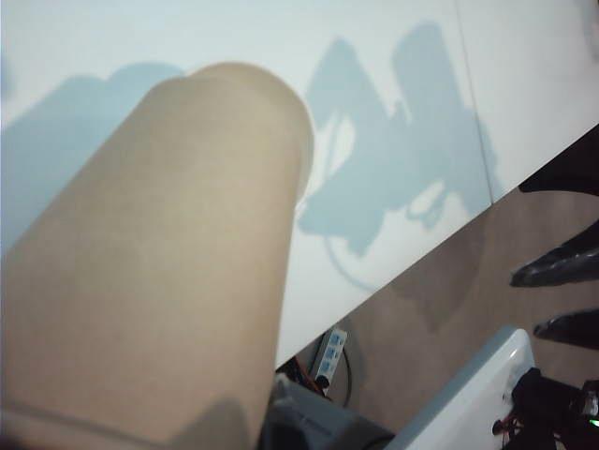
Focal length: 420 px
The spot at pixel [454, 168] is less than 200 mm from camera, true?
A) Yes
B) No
B
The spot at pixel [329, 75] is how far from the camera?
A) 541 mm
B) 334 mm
B
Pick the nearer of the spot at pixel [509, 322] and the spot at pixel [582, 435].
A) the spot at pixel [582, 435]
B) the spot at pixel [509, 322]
A
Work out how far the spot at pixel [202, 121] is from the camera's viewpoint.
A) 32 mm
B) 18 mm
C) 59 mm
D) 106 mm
D
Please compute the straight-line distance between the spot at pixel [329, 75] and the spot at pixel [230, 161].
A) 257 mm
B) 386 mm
A
